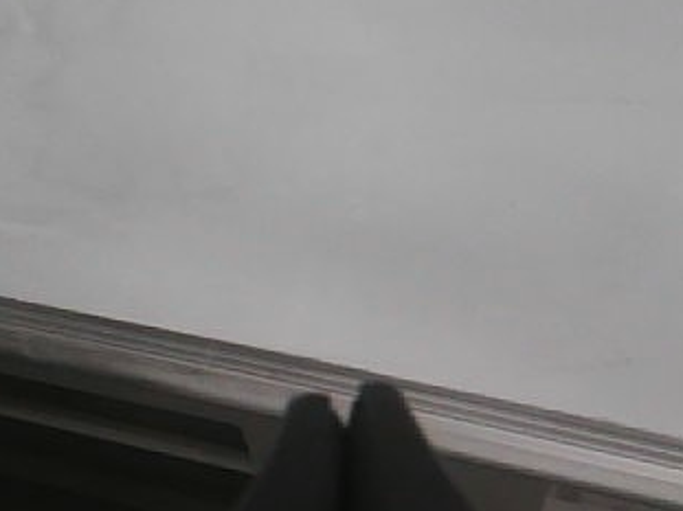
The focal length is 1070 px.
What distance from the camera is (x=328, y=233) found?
314mm

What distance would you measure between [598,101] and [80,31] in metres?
0.158

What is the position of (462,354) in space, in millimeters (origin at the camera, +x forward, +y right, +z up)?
(309, 35, -28)

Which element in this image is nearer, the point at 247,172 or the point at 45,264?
the point at 247,172

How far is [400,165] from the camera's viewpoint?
0.983 feet

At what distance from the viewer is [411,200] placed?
0.988ft

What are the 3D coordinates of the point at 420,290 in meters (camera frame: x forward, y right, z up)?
(0.308, 0.023, -0.010)

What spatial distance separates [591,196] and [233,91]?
0.352 ft

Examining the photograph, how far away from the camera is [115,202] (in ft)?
1.112

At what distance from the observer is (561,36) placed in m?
0.273

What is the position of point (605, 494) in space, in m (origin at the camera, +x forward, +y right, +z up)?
(0.304, 0.073, -0.066)

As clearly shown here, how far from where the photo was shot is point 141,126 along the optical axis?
1.076ft

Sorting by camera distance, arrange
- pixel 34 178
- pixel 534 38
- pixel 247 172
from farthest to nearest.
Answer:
1. pixel 34 178
2. pixel 247 172
3. pixel 534 38

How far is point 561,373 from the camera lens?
0.300 m

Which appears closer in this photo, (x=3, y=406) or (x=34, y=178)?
(x=34, y=178)

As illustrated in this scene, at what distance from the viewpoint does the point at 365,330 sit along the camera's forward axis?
0.319m

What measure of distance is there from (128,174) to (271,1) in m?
0.074

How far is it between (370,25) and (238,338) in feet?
0.350

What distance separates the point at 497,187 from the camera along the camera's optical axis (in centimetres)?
29.1

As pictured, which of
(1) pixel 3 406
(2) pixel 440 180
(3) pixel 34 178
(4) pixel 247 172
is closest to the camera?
(2) pixel 440 180

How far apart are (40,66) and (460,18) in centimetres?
13.8

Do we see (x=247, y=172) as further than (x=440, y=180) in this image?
Yes
